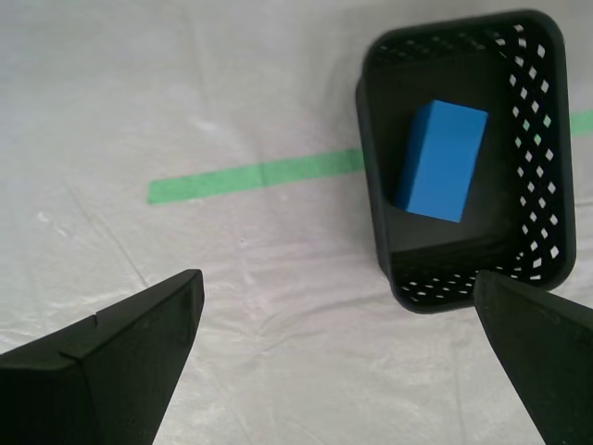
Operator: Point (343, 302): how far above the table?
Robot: 0.0 inches
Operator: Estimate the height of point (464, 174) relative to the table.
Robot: 1.7 inches
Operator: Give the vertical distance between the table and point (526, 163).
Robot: 0.8 inches
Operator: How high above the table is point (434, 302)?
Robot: 1.9 inches
